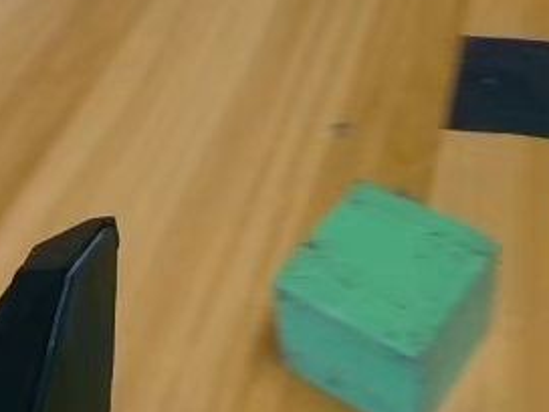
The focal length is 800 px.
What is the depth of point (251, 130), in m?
0.285
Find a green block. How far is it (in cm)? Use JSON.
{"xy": [384, 305], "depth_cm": 18.0}
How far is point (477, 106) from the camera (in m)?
0.280
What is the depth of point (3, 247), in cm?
25.8
